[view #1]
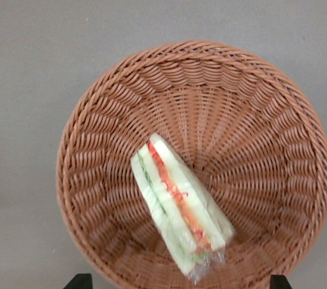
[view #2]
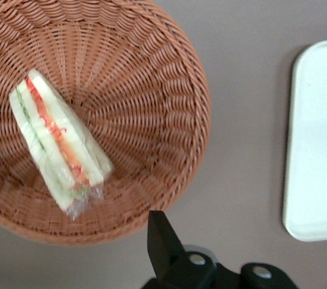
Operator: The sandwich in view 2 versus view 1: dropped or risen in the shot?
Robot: risen
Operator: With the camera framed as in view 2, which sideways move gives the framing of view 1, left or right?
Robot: left
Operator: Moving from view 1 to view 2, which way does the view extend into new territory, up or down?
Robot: down
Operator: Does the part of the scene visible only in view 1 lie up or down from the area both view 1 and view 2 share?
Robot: up
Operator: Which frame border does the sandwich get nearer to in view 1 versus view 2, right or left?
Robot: right
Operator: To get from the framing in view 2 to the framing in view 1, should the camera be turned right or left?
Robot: left
